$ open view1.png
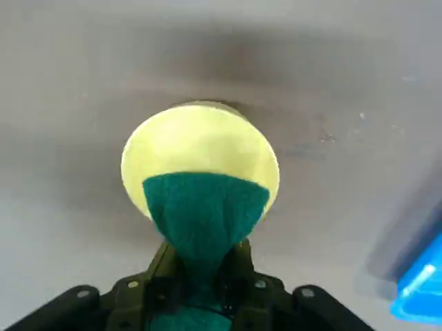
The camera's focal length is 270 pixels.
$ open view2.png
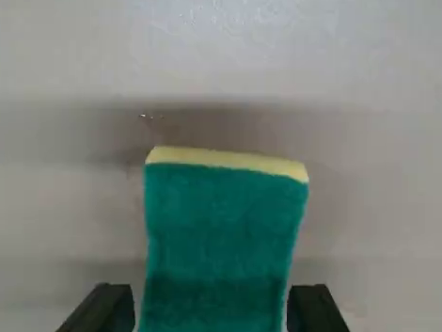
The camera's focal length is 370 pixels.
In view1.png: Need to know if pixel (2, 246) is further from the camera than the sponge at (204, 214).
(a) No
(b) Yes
b
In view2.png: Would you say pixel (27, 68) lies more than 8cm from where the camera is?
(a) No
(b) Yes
b
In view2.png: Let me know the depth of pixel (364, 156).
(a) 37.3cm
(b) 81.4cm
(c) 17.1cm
c
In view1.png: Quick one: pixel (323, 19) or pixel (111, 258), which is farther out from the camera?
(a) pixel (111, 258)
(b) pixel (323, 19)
a
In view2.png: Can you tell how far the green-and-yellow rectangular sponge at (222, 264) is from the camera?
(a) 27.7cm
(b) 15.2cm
b
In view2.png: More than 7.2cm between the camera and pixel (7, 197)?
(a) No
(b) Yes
b
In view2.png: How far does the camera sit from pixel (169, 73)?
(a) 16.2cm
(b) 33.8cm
a
